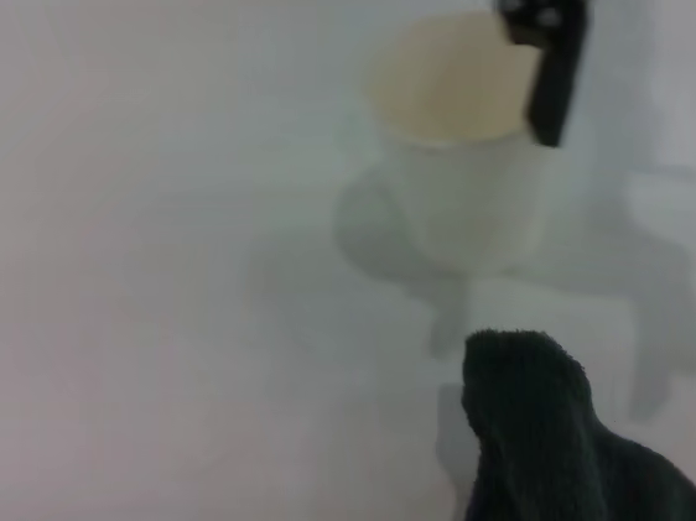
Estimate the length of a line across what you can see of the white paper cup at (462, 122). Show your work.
Real size: about 9.9 cm
Endpoints: (443, 16), (489, 273)
Size in the image = sqrt((489 - 443)^2 + (273 - 16)^2) = 261 px
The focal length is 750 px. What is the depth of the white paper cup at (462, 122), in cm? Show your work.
Distance from the camera = focal length * real size / size in the image = 750 * 9.9 / 261 = 28.4 cm
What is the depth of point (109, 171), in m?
0.354
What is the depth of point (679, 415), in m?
0.248
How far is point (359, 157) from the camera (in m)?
0.343
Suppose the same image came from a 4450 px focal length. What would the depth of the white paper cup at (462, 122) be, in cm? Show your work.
Distance from the camera = focal length * real size / size in the image = 4450 * 9.9 / 261 = 168.8 cm
